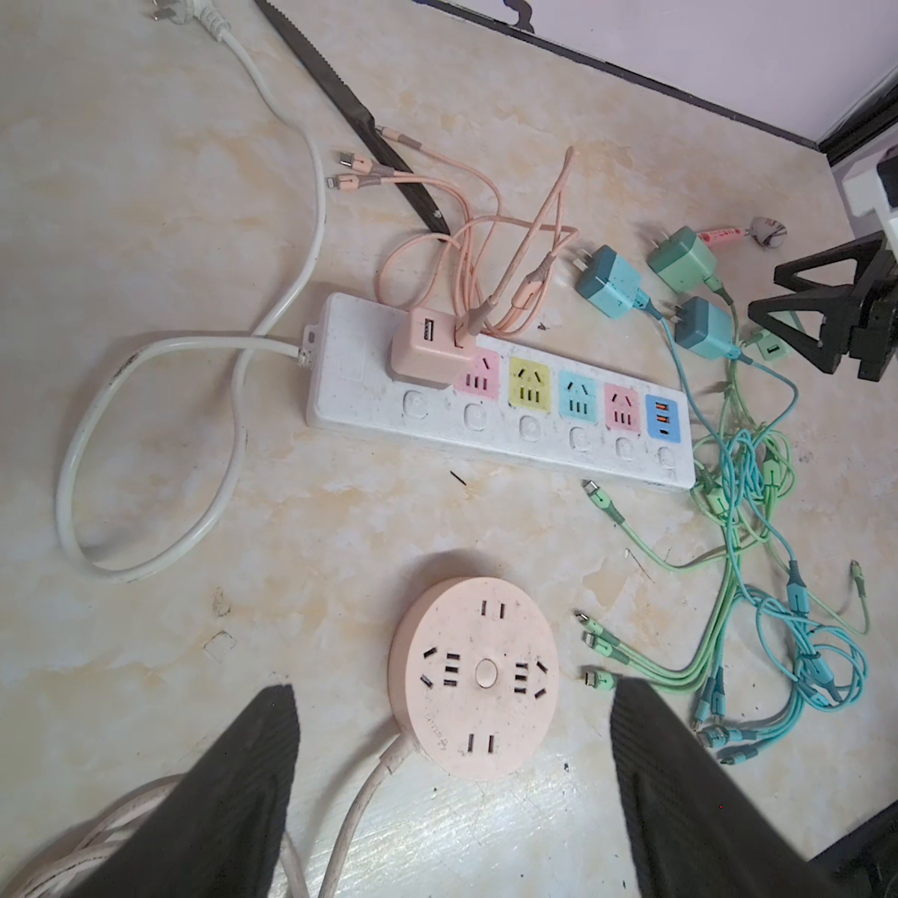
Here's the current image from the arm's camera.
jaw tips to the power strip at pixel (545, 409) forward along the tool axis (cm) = 25.9
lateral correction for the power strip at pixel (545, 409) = right
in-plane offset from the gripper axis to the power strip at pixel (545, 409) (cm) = 6.8 right; 5.9 down
